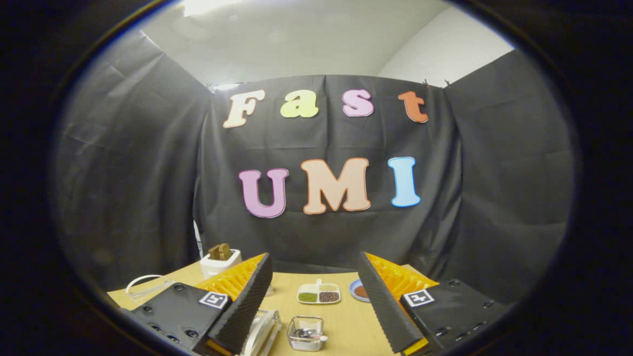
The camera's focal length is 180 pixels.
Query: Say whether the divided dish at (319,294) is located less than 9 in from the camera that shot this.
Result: No.
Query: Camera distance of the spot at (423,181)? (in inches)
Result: Looks like 35.3 in.
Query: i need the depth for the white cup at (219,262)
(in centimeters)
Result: Its depth is about 50.1 cm.
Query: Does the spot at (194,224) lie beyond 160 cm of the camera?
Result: No.
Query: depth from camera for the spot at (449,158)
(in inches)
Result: Close to 34.5 in.
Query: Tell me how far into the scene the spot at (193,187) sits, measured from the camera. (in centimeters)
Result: Roughly 100.8 cm from the viewpoint.
